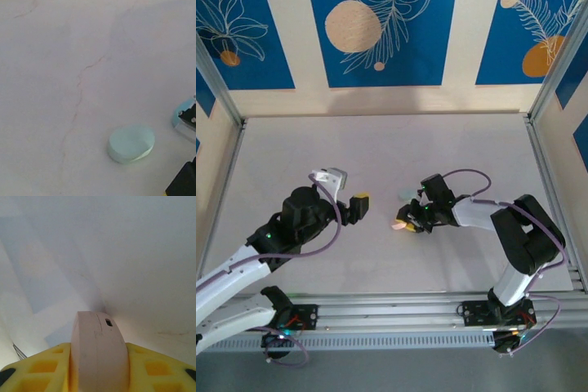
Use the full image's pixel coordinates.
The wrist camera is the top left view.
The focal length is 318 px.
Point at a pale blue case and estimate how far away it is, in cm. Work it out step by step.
Position in the image: (131, 144)
Opposite edges: (107, 149), (154, 138)
Span in the image = sqrt((154 - 107)^2 + (149 - 138)^2) = 48 px
Real span ≈ 6.1 cm
Distance from the camera = focal length * real span / span in the image = 318 * 6.1 / 48 = 40.4 cm
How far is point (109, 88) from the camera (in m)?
0.47
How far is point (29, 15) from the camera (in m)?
0.57
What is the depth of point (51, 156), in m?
0.38
